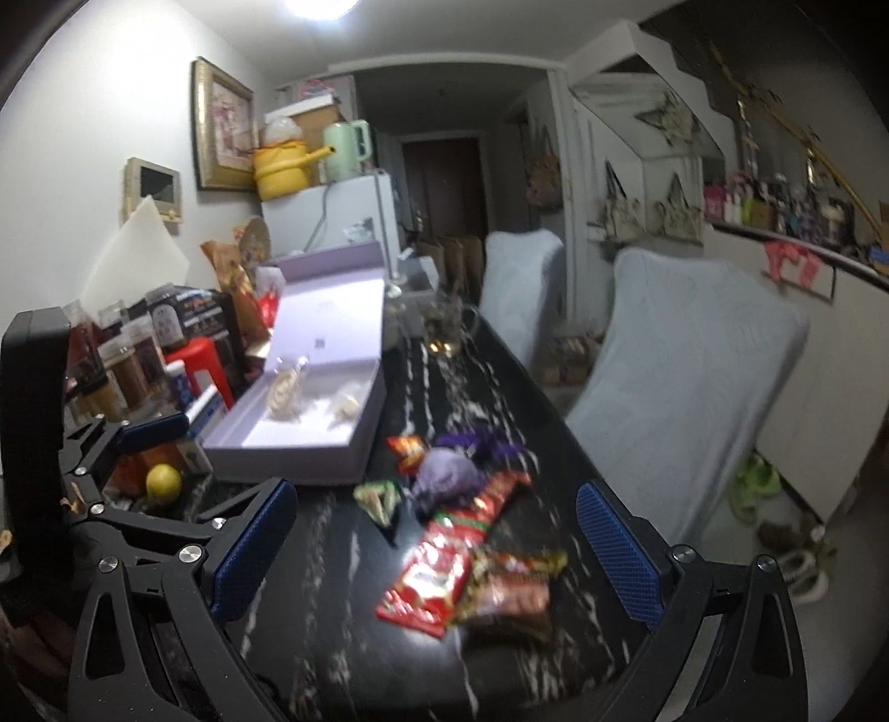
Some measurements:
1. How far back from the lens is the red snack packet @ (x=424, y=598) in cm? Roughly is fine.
24cm
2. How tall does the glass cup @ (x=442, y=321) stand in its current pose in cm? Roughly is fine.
10cm
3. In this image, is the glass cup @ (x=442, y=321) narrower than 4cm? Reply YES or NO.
NO
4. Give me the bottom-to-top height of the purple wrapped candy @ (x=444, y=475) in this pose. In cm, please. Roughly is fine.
4cm
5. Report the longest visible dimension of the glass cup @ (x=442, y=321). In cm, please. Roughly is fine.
12cm
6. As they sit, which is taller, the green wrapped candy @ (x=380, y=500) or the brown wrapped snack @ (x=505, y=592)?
the brown wrapped snack
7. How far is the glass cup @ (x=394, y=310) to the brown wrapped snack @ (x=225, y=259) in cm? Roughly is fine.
37cm
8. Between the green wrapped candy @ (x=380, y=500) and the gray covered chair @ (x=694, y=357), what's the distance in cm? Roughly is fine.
52cm
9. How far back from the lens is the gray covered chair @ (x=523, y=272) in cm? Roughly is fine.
90cm
